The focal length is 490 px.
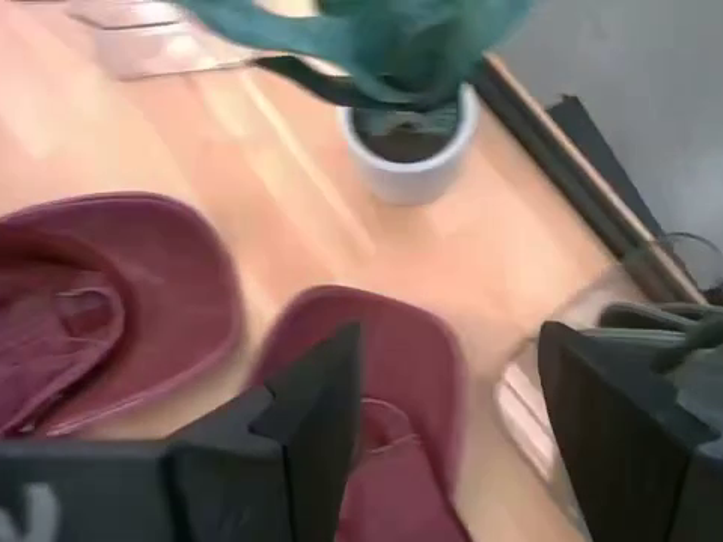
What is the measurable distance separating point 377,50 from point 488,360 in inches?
9.31

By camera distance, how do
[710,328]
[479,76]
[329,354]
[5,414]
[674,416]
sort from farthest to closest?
[479,76]
[5,414]
[710,328]
[329,354]
[674,416]

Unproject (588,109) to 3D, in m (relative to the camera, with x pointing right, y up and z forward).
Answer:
(0.631, 0.451, 1.298)

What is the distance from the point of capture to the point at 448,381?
0.34m

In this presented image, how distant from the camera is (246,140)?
42.5 cm

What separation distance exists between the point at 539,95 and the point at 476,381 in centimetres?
118.0

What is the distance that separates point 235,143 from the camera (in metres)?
0.42

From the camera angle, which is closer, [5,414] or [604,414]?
[604,414]

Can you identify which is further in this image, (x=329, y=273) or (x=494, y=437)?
(x=329, y=273)

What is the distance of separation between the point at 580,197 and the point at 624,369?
1.121 ft

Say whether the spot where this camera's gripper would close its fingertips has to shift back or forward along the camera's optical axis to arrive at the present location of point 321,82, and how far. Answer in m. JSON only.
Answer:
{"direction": "forward", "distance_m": 0.145}

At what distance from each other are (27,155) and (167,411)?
0.821 ft

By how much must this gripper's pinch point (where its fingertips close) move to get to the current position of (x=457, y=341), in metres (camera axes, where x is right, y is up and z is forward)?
(0.049, -0.033, 0.245)

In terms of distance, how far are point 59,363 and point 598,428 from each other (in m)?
0.40

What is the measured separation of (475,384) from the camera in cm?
37.0

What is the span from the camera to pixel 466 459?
14.18 inches

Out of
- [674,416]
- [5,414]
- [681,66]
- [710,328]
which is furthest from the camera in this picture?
[681,66]

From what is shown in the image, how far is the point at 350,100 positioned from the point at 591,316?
0.25 m

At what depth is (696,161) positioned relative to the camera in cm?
124.2

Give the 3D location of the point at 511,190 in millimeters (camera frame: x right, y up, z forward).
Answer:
(125, 67, 397)

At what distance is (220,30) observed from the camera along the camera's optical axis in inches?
7.83

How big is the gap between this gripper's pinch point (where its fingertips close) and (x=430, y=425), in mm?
251

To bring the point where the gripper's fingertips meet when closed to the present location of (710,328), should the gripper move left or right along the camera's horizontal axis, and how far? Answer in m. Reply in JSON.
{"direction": "right", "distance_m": 0.125}

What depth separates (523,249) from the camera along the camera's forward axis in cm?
38.7

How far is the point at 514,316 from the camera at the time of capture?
378mm

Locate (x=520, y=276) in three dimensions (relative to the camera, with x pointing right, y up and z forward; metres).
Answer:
(0.128, -0.004, 0.383)

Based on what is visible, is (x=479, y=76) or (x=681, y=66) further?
(x=681, y=66)
